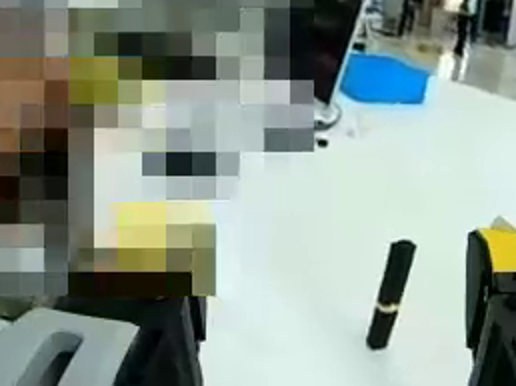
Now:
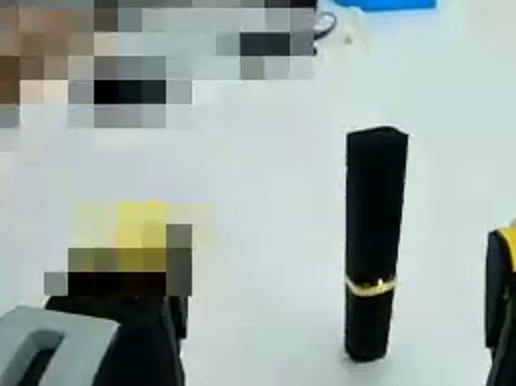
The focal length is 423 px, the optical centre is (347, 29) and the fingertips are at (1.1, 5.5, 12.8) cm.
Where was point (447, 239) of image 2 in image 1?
[437, 304]
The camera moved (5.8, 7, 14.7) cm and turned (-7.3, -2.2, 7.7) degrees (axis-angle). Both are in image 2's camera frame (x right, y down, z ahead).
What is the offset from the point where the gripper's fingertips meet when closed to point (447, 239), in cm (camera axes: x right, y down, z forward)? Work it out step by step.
Match in image 1: (437, 304)
Lens distortion: too large to triangulate
Depth by eye: about 20.8 cm
Right of the camera: about 5.5 cm
Down from the camera: about 11.6 cm
Offset = (right, down, depth) - fingertips = (5.5, 11.6, 20.8) - (1.1, 5.5, 12.8) = (4.4, 6.1, 8.0) cm
Between the fingers? no
